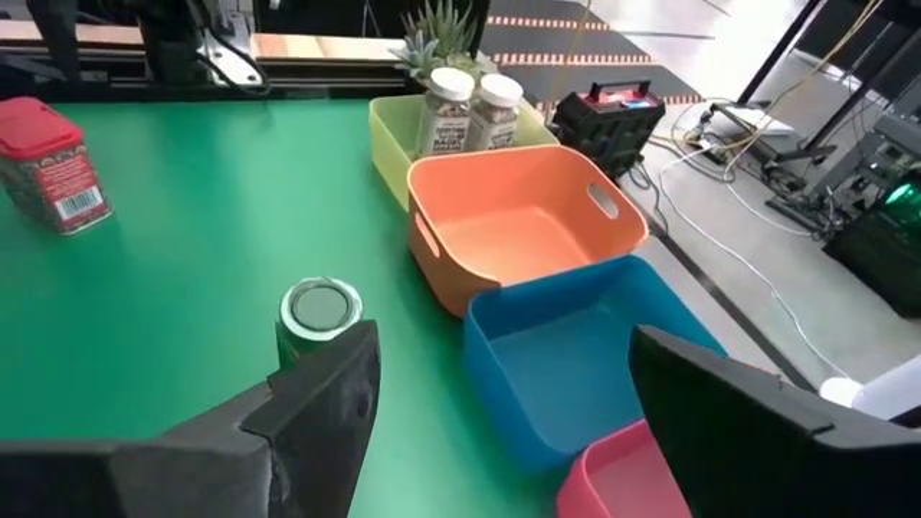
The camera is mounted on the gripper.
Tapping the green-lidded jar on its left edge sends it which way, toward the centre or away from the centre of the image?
toward the centre
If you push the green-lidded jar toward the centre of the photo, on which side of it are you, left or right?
left
